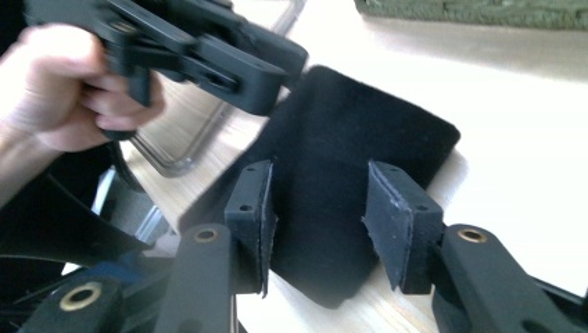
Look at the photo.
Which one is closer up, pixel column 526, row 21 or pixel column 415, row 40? Pixel column 526, row 21 is nearer the lens.
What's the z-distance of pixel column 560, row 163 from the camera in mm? About 114 mm.
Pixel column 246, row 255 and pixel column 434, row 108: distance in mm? I'd say 124 mm.
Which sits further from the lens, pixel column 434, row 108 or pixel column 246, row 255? My answer is pixel column 434, row 108.
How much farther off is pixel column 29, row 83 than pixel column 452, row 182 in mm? by 29 mm
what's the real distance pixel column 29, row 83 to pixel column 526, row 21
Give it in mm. They're about 251 mm apart.
